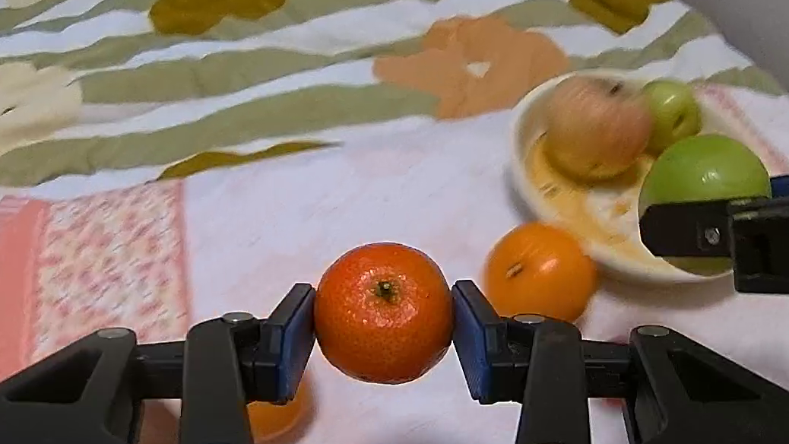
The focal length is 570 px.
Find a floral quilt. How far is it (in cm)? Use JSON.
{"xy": [242, 35], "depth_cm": 84.2}
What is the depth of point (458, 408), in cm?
26.6
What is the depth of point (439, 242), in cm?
34.5
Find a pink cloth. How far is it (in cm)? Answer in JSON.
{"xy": [318, 204], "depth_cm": 37.0}
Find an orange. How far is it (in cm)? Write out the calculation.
Location: (540, 271)
Endpoints: (484, 266), (598, 277)
Span in the image = √((598 - 484)² + (277 - 266)²) = 115 px
True span ≈ 6.0 cm
Distance from the camera = focal length × true span / span in the image = 570 × 6.0 / 115 = 29.7 cm
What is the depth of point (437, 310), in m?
0.135
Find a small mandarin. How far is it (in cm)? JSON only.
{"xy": [383, 311], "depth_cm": 13.1}
